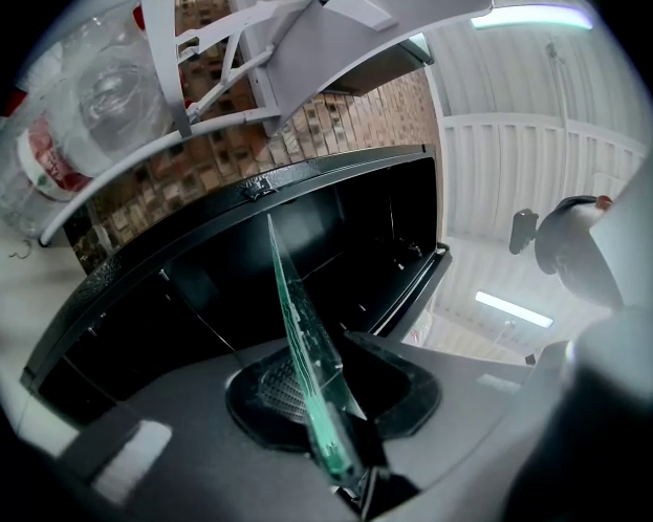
What's the depth of the surface at 457,265 in this frame?
Answer: Approximately 2.13 metres.
How far back from the lens is the surface at 449,283?
Answer: Approximately 2.41 metres.
is the surface at 435,326 closer than 4.7 metres to the camera
Answer yes or no.
Answer: Yes.
The surface at 460,270 is further than the surface at 336,143 by how much?
Answer: Approximately 1.54 metres.
Depth reading at the surface at 445,334?
Answer: Approximately 2.96 metres.
Quick sanity check: the surface at 395,279 more than 0.88 metres out from the camera? Answer yes or no.
Answer: No.
